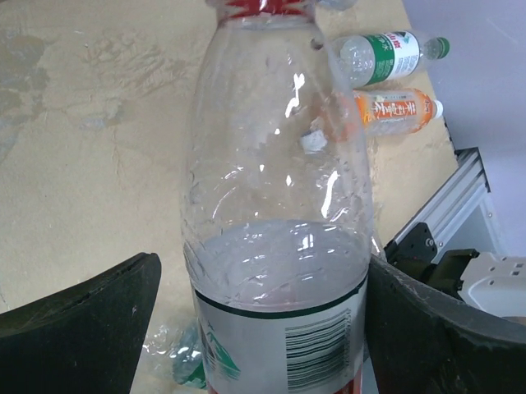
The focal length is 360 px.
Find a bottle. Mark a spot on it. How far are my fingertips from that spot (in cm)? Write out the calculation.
Where the fingertips would meet: at (256, 258), depth: about 14.8 cm
Bottle: at (380, 57), depth: about 44.5 cm
Ahead = object depth - fingertip depth = 44.5 - 14.8 = 29.7 cm
Right of the fingertips: about 14.3 cm
Down from the fingertips: about -20.4 cm
Straight-line distance = sqrt(ahead^2 + right^2 + down^2) = sqrt(29.7^2 + 14.3^2 + (-20.4)^2) = 38.8 cm
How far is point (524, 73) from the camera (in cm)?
52.8
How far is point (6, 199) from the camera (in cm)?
30.3
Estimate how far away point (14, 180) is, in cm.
30.5
